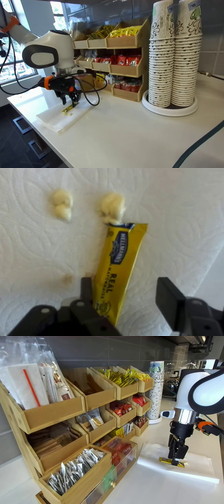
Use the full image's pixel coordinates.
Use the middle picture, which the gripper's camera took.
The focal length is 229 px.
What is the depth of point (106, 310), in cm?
16.9
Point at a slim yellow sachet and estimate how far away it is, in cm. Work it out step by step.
Location: (115, 273)
Opposite edges: (98, 264), (130, 274)
Span in the image = sqrt((130 - 98)^2 + (274 - 264)^2) = 34 px
Physical span: about 2.4 cm
Distance from the camera = focal length * physical span / span in the image = 229 * 2.4 / 34 = 16.2 cm
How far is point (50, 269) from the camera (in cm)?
15.8
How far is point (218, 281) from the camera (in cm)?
20.0
